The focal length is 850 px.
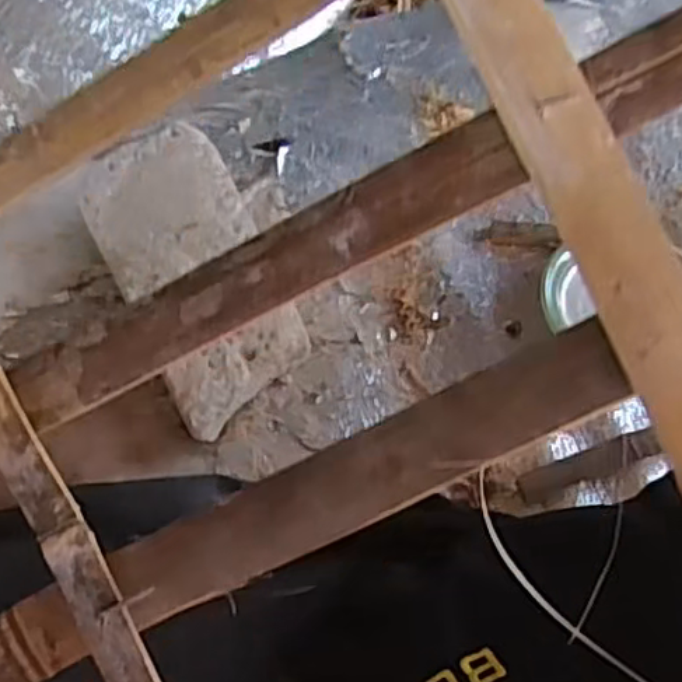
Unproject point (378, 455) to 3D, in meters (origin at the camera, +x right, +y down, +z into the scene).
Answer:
(0.011, 0.035, 0.256)

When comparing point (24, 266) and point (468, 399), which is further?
point (24, 266)

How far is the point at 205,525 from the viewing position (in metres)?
0.264

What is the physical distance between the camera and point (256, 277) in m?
0.274

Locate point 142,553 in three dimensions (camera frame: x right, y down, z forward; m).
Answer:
(-0.064, 0.068, 0.263)

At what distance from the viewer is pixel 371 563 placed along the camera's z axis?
21.75 inches

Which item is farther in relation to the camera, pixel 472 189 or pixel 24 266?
pixel 24 266

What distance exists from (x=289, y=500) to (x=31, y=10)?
78.7cm

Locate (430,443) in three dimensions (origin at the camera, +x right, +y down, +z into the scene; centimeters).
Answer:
(2.7, 3.1, 25.5)

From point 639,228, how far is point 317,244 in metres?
0.092

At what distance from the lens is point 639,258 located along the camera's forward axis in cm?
24.3

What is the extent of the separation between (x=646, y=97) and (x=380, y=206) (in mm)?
80

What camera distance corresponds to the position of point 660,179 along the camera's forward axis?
31.29 inches

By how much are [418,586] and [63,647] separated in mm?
317

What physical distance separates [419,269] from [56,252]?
308 mm

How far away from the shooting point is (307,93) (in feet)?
2.765

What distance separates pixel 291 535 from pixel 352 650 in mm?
315

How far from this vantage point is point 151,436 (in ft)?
2.225

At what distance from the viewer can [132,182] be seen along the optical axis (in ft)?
2.161

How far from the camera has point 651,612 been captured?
427mm
